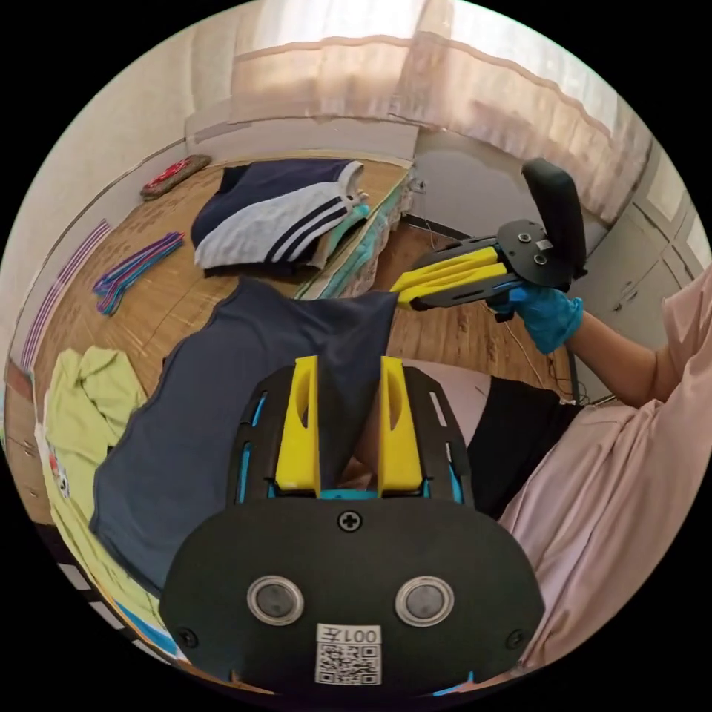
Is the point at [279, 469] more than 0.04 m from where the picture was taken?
yes
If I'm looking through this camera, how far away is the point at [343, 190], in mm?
Around 303 mm.
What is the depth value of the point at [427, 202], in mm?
1219 mm.
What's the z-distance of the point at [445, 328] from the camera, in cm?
Looks like 106.4 cm.
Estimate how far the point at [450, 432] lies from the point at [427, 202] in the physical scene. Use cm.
Straight line: 170.6 cm.
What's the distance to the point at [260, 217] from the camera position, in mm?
About 279 mm.
